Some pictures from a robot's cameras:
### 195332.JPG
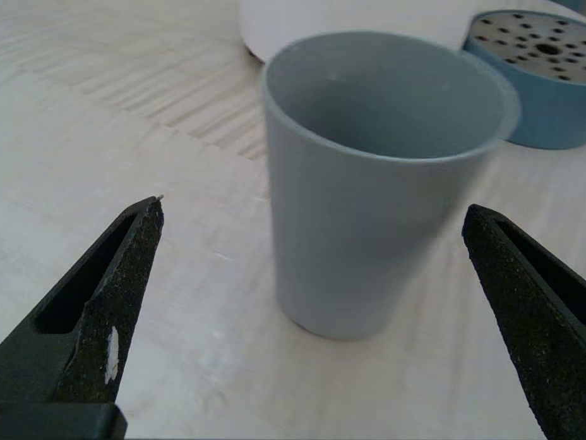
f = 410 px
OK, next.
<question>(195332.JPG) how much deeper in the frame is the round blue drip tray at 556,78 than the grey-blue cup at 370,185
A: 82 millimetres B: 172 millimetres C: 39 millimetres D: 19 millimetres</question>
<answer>B</answer>
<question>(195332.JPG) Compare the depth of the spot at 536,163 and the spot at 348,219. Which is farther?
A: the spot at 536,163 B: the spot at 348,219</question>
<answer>A</answer>
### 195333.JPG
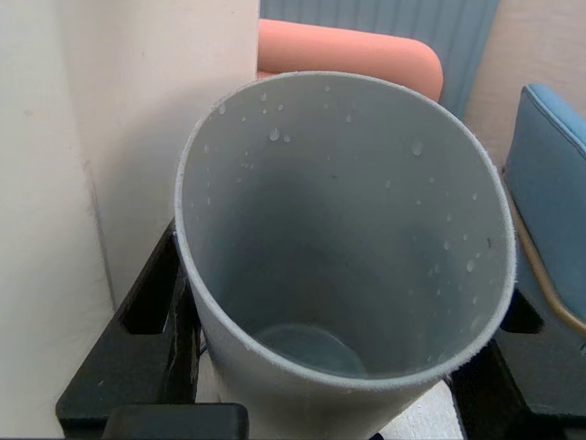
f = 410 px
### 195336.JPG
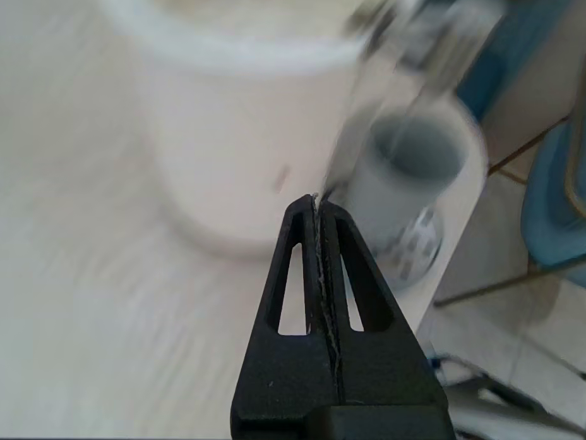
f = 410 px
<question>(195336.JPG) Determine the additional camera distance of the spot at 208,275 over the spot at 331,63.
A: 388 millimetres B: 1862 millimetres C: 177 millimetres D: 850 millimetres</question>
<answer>C</answer>
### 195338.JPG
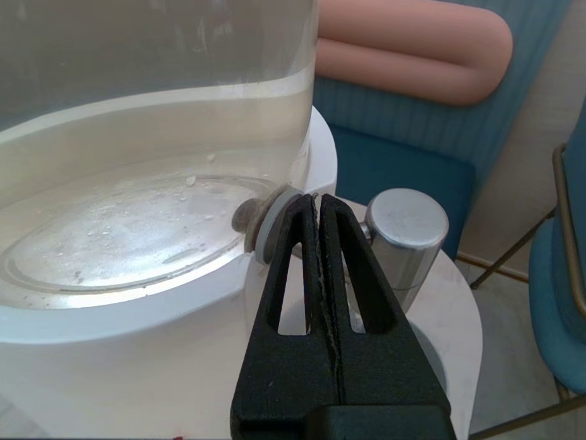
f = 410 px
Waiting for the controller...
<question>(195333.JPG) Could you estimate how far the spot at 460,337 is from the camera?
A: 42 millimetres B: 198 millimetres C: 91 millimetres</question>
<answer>C</answer>
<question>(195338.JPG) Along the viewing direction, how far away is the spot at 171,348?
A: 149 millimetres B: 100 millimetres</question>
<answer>A</answer>
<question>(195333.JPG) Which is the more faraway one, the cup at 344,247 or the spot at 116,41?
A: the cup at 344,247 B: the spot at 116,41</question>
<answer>A</answer>
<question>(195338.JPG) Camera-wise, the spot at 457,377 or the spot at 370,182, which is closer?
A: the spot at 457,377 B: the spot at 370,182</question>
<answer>A</answer>
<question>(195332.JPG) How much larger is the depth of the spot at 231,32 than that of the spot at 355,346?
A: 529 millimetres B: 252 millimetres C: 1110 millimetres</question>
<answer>B</answer>
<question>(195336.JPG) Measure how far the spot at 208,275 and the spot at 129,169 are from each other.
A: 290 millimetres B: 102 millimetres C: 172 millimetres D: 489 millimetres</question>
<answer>C</answer>
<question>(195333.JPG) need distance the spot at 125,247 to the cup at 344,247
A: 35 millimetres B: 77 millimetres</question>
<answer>B</answer>
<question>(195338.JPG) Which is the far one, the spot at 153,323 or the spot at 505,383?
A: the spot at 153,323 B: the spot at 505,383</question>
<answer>B</answer>
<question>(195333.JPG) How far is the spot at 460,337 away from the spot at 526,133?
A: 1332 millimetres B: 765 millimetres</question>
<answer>B</answer>
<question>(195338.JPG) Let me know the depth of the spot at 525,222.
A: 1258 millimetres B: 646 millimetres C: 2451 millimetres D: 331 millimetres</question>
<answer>A</answer>
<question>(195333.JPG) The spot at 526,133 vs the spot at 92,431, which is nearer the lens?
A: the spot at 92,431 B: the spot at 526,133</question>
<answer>A</answer>
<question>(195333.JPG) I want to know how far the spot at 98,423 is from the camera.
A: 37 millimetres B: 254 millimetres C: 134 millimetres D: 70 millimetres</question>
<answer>D</answer>
